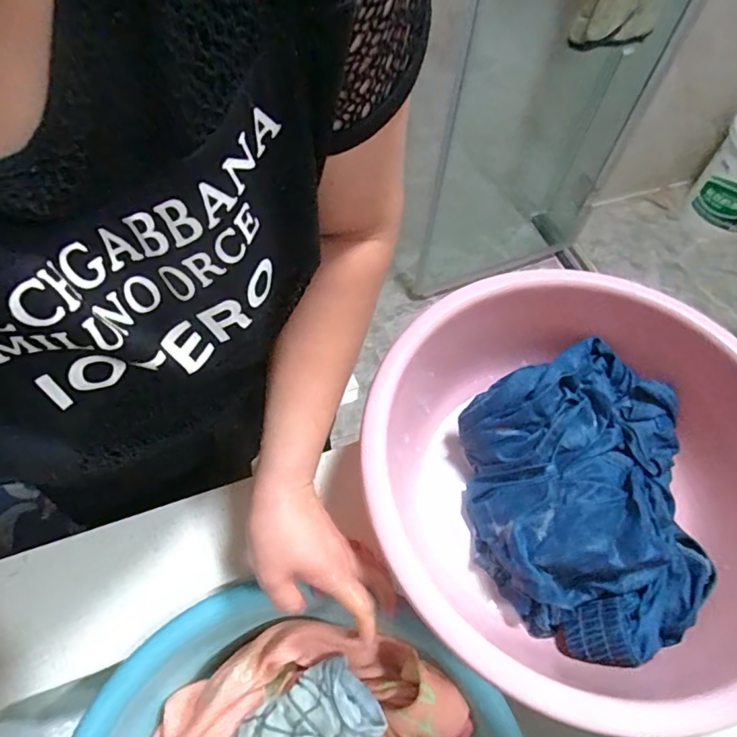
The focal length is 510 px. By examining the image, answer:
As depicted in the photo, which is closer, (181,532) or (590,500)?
(590,500)

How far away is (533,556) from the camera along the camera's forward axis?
41.7 cm

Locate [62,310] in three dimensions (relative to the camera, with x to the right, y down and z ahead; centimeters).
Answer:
(-12.5, -2.3, 21.0)

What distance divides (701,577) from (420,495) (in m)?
0.253

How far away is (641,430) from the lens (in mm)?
476

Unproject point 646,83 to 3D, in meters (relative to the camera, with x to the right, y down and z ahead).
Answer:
(0.673, -0.686, 1.276)

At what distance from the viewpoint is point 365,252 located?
35.7 centimetres

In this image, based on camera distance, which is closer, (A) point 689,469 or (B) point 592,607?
(B) point 592,607

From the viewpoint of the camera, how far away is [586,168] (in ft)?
4.875

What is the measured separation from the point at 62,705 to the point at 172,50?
54.5 centimetres

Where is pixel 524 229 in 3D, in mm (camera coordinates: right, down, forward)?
(507, -446, 1677)

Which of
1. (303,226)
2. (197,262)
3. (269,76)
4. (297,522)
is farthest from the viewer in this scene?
(297,522)

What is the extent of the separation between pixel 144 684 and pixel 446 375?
0.391 m

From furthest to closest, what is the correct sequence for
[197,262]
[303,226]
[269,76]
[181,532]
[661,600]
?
1. [181,532]
2. [661,600]
3. [303,226]
4. [197,262]
5. [269,76]

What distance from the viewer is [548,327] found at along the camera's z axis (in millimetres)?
518

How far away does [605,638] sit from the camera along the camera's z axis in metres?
0.401

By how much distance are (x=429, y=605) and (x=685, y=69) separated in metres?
1.825

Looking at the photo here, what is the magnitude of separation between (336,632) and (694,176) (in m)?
1.863

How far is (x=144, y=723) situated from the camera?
1.400 ft

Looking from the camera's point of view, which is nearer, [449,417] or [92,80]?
[92,80]

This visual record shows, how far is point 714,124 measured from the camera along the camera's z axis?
158.2 centimetres

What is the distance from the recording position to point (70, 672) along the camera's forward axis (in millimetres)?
415

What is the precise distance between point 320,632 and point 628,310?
424mm
